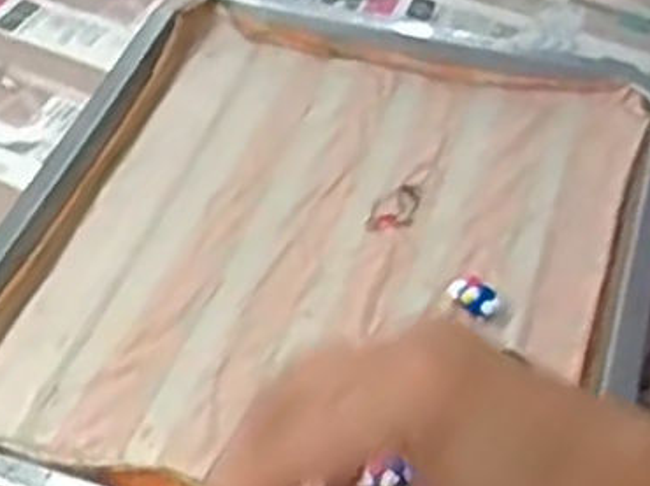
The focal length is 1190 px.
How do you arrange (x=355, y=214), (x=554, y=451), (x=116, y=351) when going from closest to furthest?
(x=554, y=451) → (x=116, y=351) → (x=355, y=214)

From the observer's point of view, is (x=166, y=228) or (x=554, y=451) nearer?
(x=554, y=451)

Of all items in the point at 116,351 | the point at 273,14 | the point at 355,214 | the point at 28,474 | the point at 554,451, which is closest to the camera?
the point at 554,451

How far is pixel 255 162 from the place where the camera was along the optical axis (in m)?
0.548

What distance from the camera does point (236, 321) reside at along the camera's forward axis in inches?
19.06

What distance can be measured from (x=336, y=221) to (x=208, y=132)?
0.258ft

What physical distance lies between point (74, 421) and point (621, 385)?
20.6 centimetres

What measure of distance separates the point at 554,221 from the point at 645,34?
126 mm

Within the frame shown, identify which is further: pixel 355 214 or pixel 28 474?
pixel 355 214

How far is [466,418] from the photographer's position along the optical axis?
304 millimetres

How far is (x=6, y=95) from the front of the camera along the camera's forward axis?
0.576 metres

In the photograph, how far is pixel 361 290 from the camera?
1.657ft

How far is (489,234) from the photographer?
1.713 ft

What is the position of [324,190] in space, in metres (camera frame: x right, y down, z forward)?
(-0.001, -0.024, 0.544)

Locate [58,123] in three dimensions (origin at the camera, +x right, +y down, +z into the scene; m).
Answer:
(-0.126, -0.057, 0.558)

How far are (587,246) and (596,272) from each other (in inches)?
0.69

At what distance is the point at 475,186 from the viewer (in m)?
0.542

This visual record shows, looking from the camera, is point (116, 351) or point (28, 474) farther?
point (116, 351)

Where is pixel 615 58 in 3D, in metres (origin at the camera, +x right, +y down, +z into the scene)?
(0.141, -0.090, 0.594)

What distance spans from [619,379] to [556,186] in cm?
11.3

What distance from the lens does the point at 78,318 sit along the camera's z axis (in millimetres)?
483

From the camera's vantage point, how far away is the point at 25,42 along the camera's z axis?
603 millimetres

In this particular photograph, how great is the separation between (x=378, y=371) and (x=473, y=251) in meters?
0.215
